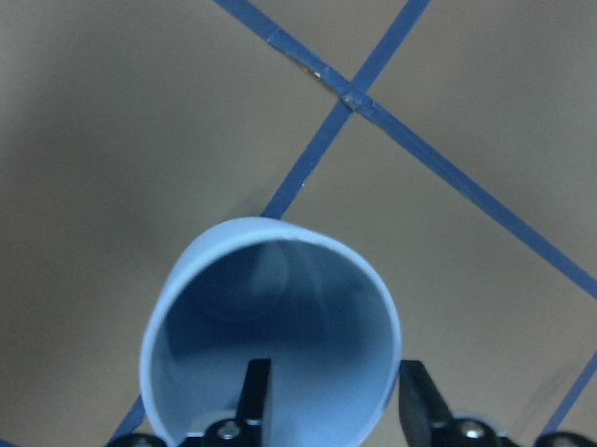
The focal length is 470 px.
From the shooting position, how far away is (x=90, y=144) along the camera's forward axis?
21.2 centimetres

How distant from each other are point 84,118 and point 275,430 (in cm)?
15.5

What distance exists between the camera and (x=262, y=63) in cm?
22.5

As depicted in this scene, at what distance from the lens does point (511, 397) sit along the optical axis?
29.9 cm

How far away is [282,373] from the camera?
0.199 metres

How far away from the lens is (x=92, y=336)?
228 mm

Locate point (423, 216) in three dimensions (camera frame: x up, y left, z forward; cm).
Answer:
(0.4, -6.9, 26.1)

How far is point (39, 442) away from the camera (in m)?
0.230

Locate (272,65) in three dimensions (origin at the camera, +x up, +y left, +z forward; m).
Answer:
(0.077, 0.012, 0.226)

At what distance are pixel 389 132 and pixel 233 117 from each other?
8.2 cm

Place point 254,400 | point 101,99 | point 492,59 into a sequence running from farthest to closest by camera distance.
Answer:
point 492,59
point 101,99
point 254,400

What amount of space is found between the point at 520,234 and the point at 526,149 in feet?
0.164

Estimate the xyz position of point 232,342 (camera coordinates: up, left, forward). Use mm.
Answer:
(-57, 32, 227)

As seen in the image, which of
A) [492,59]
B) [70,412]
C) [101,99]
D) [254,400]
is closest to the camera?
[254,400]

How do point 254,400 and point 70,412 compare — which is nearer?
point 254,400

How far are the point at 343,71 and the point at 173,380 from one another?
0.164 m

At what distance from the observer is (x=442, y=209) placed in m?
0.263

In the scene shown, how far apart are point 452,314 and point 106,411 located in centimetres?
19.6

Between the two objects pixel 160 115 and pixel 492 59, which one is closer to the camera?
pixel 160 115

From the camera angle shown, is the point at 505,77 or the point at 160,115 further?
the point at 505,77

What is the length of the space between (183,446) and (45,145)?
0.508ft

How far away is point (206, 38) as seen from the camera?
0.711 ft

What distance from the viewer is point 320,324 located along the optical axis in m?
0.206
